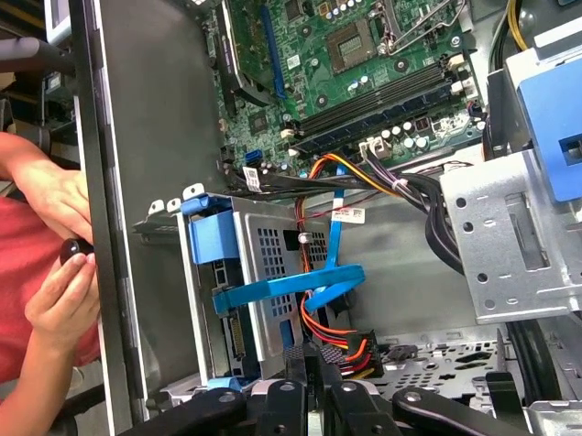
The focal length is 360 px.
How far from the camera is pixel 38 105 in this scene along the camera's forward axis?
1.989m

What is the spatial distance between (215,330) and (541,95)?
193 mm

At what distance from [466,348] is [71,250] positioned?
473 millimetres

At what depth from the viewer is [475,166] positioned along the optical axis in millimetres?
143

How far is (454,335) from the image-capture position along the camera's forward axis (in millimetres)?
289

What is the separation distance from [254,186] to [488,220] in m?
0.189

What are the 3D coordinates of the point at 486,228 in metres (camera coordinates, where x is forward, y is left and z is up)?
(0.140, -0.076, -0.004)

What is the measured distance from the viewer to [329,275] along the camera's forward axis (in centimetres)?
17.1

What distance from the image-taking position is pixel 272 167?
1.178ft

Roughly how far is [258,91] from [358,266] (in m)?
0.210

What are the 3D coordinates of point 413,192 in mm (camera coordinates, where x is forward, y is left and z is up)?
(240, -81, 17)

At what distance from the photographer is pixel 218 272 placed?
21.7 cm

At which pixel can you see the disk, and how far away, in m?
[214, 239], 0.214 m

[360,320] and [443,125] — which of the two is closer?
[443,125]

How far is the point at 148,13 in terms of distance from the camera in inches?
13.16

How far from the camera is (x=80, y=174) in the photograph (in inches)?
20.99

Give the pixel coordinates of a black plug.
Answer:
[352, 351]

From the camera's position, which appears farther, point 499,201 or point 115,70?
point 115,70

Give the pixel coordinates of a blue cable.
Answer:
(291,290)

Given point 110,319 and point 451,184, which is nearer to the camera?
point 451,184
